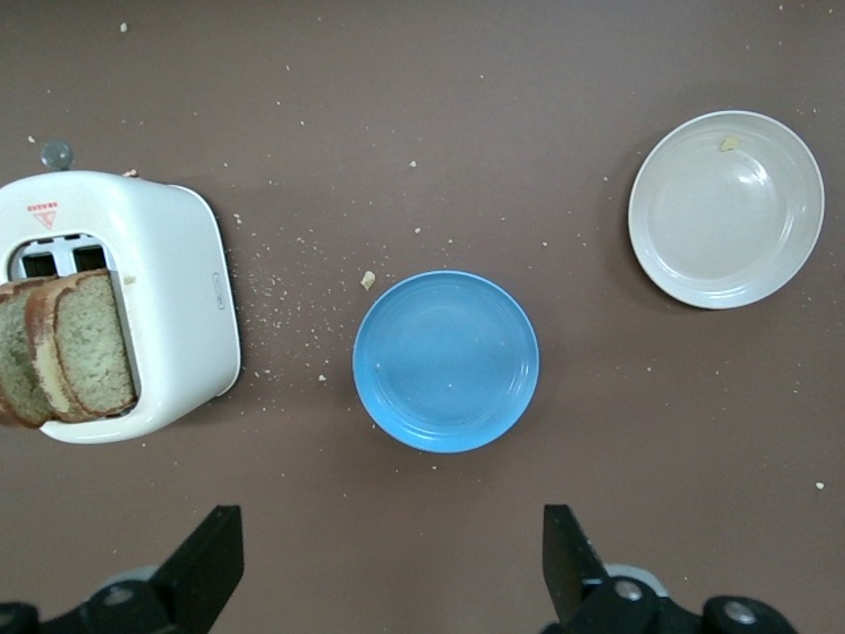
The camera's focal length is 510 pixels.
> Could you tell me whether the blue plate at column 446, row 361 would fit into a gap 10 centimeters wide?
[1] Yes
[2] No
2
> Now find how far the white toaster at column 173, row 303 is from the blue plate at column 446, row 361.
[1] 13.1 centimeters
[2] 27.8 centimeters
2
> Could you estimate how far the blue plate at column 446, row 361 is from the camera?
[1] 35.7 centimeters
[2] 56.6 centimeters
2
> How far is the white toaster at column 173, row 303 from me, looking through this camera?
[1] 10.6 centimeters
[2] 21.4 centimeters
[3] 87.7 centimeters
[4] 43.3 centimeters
4
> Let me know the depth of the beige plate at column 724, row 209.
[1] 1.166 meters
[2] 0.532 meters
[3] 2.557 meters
2
